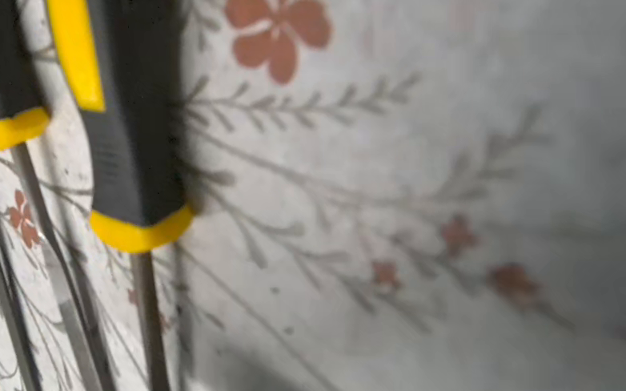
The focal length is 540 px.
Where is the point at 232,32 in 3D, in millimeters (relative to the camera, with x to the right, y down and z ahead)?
(-11, -21, 75)

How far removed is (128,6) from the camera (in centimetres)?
7.0

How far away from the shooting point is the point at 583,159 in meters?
0.060

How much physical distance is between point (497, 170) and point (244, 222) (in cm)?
3.5

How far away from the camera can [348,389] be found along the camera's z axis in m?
0.082

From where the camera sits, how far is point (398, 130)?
0.067m

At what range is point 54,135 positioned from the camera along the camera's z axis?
4.20 inches

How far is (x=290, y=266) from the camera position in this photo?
0.082 m

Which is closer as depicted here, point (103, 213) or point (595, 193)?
point (595, 193)

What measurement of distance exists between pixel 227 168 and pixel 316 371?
31 mm

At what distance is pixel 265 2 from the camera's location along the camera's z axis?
72mm

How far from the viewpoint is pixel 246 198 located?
0.270 feet

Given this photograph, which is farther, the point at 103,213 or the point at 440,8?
the point at 103,213

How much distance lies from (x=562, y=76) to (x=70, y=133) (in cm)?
8.3

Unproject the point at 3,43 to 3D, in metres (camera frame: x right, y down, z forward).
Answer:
(-0.061, -0.030, 0.097)

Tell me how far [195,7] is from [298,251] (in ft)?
0.117

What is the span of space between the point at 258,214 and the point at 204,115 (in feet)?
0.053

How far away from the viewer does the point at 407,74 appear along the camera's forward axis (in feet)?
0.214

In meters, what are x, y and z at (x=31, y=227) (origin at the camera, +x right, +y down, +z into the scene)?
(-0.071, 0.007, 0.125)
